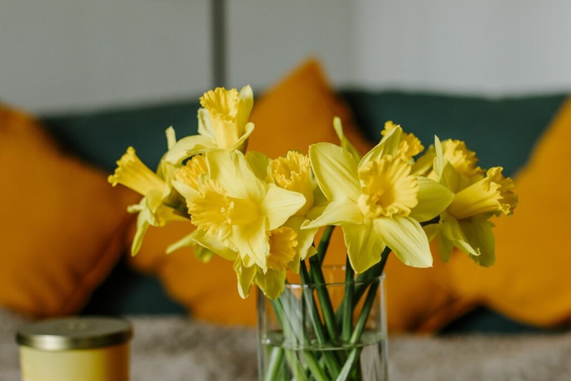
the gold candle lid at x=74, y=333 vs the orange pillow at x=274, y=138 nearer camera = gold candle lid
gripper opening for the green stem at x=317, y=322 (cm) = 0.6
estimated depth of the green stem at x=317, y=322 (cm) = 69.5
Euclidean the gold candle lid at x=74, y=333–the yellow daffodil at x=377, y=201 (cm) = 29.5
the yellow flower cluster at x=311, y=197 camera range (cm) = 67.3
